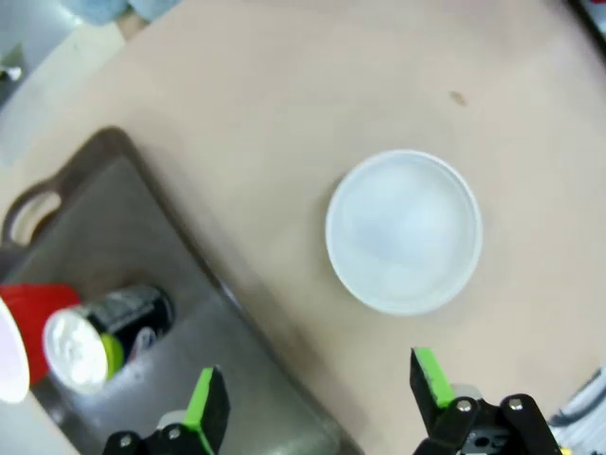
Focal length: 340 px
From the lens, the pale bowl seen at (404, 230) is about 0.275 m away.
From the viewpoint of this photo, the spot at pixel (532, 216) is 0.290 m away.
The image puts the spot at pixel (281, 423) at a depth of 0.282 m.
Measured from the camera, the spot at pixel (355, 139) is 0.272 m away.
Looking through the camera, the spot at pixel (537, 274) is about 0.294 m away.
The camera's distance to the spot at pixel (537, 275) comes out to 0.294 m.
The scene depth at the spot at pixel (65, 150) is 0.256 m.
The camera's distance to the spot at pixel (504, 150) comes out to 0.283 m.
